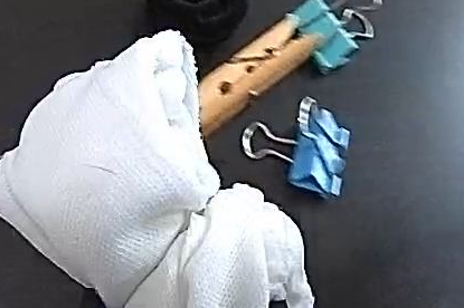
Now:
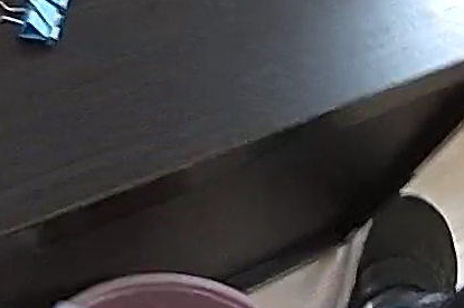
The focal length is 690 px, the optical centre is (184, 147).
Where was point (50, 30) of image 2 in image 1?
[330, 181]
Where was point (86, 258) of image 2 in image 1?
out of view
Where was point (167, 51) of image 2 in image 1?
[453, 219]
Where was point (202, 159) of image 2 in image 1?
out of view
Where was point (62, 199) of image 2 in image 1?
out of view
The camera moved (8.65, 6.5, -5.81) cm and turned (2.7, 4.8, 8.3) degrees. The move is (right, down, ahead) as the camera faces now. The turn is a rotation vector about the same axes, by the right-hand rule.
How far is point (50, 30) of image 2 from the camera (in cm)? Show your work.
Match in image 1: (330, 181)
Lens distortion: small
Without the rotation = (330, 181) rotated by (-2.7, -4.8, -8.3) degrees = (277, 196)
Disparity in x = 277 - 50 = 227 px
Pixels from centre = 277 - 184 = 93 px
Depth = (focal length * move right - pixels from centre * move ahead) / disparity = (690 * 8.65 - 93 * (-5.81)) / 227 = (5968.5 - (-540.33)) / 227 = 6508.83 / 227 = 28.7 cm
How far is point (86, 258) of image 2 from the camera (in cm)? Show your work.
Match in image 1: out of view, so can't triangulate
Depth by eye ≈ 38.0 cm
